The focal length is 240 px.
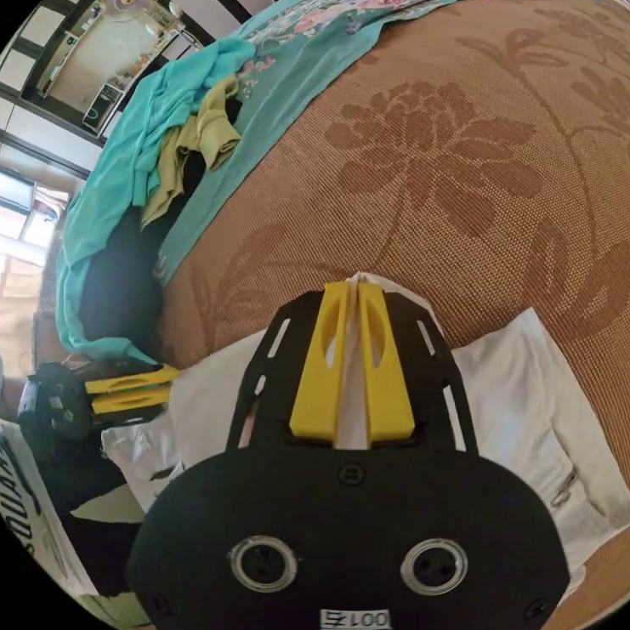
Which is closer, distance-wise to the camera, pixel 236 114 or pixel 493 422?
pixel 493 422

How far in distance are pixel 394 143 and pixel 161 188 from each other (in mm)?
392

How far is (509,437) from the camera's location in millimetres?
112

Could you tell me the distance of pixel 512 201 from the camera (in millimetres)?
126

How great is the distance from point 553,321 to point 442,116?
20.5 centimetres

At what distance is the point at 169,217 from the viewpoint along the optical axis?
357 millimetres

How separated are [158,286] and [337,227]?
0.312 metres

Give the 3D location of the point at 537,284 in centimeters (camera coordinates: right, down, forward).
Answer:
(15.1, -1.7, 11.6)

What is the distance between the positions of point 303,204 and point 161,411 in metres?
0.365

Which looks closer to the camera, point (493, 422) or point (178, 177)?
point (493, 422)

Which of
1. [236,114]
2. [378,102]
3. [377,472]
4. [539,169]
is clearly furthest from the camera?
[236,114]

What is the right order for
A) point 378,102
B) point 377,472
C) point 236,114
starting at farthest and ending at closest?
point 236,114 > point 378,102 > point 377,472

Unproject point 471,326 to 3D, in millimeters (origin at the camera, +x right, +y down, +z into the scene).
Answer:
(106, 10, 141)

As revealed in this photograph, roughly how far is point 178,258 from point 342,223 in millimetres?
264

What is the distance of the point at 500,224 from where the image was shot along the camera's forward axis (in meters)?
0.131

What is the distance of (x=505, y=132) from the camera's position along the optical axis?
12.4cm

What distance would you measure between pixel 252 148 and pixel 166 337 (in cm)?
29.4

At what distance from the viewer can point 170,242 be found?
0.347 meters

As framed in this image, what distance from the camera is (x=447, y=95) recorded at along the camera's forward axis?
0.490 feet

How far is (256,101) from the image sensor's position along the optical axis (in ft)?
0.935

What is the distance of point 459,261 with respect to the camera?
148mm

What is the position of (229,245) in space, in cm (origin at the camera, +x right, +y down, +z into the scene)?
(-10.5, -8.1, 27.2)

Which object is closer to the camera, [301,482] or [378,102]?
[301,482]
